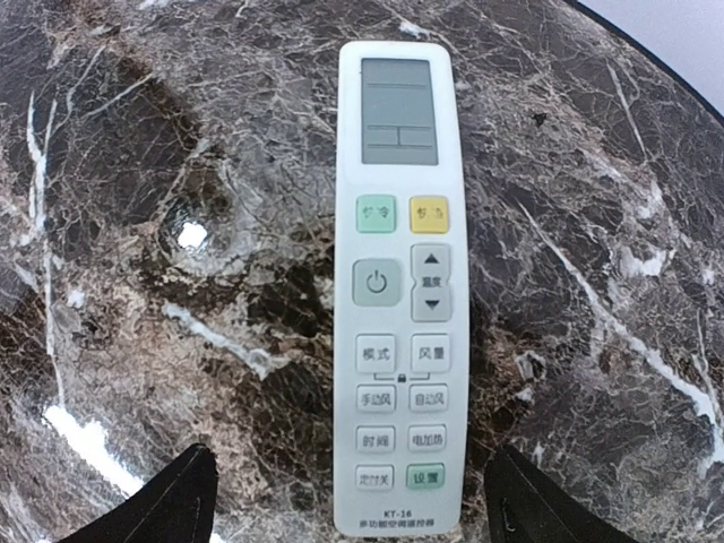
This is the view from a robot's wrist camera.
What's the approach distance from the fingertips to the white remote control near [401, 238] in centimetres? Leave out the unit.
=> 3.2
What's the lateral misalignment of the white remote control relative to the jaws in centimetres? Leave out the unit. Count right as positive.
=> 1.2
